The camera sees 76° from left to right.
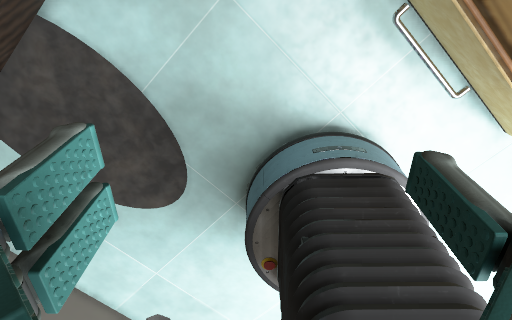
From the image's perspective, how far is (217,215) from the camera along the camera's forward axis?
1.16 m

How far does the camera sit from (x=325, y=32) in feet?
2.91

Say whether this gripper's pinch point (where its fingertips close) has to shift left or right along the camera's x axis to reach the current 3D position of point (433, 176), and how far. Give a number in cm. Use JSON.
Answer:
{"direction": "right", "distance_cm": 6.1}

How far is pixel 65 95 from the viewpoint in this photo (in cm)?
96.2

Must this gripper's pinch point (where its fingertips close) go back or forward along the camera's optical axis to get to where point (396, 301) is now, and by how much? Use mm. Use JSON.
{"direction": "forward", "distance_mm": 353}

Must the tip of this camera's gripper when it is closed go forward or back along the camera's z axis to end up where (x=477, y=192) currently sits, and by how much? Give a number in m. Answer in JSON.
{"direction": "back", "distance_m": 0.032}

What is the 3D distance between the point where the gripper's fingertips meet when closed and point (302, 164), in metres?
0.70

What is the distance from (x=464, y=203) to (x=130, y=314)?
1.56 metres

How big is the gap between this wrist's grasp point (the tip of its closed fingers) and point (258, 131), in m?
0.89

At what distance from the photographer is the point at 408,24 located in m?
0.88

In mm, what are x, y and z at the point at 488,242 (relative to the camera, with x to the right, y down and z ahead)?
(62, 22, 89)

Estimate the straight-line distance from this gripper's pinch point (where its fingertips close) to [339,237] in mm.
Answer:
512

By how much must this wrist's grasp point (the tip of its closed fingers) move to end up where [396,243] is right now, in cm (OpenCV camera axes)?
(25.2, 14.6, 46.2)

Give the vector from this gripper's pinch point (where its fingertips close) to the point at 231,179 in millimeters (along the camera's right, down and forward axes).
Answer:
(-82, 60, 963)

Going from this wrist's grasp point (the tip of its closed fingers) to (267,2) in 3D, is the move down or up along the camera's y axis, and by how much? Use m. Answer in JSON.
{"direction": "up", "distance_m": 0.413}

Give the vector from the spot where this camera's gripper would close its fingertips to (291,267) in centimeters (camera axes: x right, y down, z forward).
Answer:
(6.7, 20.0, 49.7)

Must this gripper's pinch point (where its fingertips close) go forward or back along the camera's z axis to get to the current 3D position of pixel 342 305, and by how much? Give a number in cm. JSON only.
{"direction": "forward", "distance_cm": 35.0}

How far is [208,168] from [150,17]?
470 millimetres

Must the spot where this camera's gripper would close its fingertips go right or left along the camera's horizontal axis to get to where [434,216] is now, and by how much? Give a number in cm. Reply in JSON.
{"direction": "right", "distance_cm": 6.0}

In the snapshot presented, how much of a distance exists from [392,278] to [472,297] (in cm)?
11.3
